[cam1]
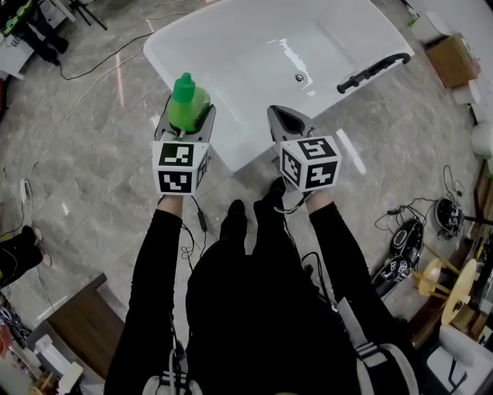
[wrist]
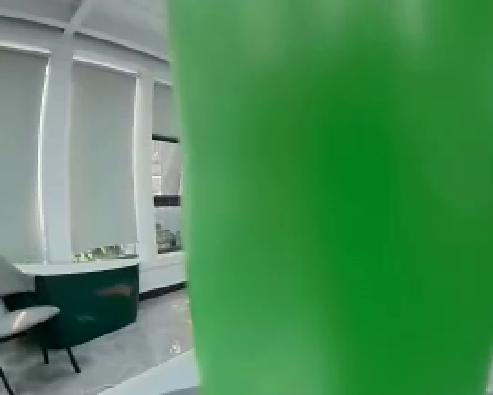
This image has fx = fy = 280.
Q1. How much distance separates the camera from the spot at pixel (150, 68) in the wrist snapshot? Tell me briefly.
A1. 3.20 meters or so.

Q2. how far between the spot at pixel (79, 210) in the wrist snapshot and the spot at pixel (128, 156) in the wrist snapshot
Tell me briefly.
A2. Somewhere around 0.78 meters.

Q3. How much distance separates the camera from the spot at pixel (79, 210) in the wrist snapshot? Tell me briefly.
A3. 2.66 meters, roughly.

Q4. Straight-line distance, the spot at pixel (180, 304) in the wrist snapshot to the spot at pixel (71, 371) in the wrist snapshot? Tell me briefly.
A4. Roughly 1.33 meters in a straight line.

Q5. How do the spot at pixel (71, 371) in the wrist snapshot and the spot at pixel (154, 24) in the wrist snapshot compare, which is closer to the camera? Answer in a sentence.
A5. That would be the spot at pixel (71, 371) in the wrist snapshot.

